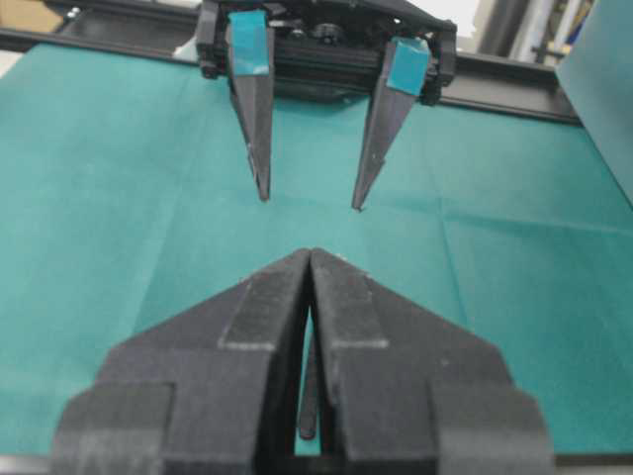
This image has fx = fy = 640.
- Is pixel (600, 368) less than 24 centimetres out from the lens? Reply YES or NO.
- NO.
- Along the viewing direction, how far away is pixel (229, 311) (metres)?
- Roughly 0.096 metres.
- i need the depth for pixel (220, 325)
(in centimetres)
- Roughly 8.9 centimetres.
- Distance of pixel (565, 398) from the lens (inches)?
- Roughly 18.0 inches.
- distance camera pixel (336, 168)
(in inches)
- Roughly 25.9 inches.
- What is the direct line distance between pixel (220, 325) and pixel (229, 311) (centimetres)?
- Roughly 0.7 centimetres.
